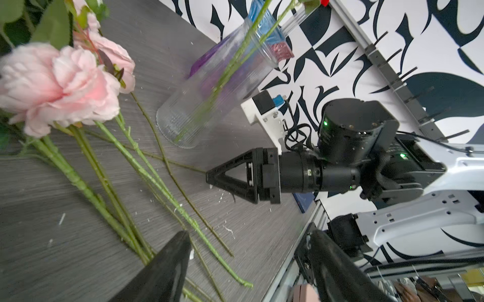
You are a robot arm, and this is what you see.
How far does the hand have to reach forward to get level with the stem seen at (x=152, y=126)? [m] 0.192
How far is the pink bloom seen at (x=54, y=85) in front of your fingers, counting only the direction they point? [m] 0.069
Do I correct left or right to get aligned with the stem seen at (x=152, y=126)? left
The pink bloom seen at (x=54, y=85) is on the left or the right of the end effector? left
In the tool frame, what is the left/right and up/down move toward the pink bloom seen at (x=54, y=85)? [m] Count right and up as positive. -0.140, 0.068
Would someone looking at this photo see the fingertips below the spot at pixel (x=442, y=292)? no
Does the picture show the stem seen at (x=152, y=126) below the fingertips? no
